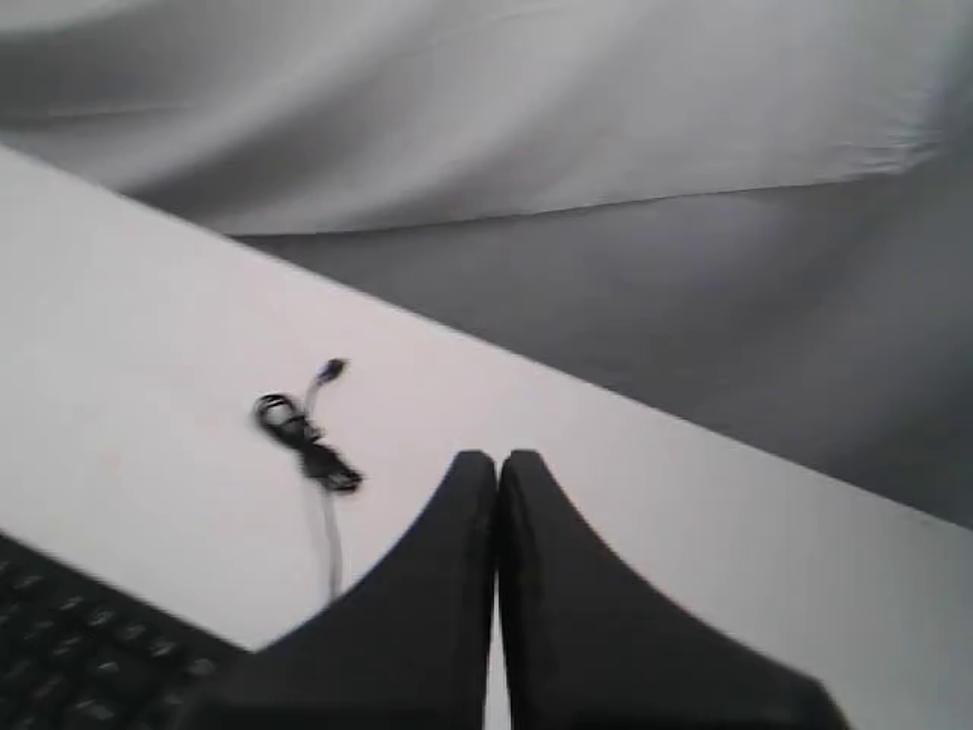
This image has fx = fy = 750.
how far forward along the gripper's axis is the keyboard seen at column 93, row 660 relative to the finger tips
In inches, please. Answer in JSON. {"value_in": 7.3}
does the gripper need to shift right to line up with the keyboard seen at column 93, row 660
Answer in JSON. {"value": false}
